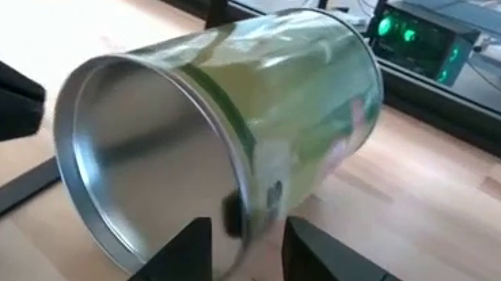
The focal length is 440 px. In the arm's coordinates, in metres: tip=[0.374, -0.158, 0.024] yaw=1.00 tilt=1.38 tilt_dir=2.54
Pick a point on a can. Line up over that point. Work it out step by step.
Can: at (202, 105)
Where the gripper would land: (250, 238)
Gap right in the image ≈ -0.016 m
Gap up in the image ≈ 0.006 m
Image right, in the arm's axes = (cos(yaw), sin(yaw)) = (cos(1.00), sin(1.00)) = (0.540, 0.841)
Image up, in the arm's axes = (-sin(yaw), cos(yaw)) = (-0.841, 0.540)
Move = gap right × image right + gap up × image up = -0.016 × (0.540, 0.841) + 0.006 × (-0.841, 0.540) = (-0.014, -0.010) m
Goal = tip + move = (0.374, -0.158) + (-0.014, -0.010) = (0.360, -0.168) m
Length of the move = √((-0.014)² + (-0.010)²) = 0.017 m
Lined up to begin with (within 0.02 m)? 0.017 < 0.02, so yes
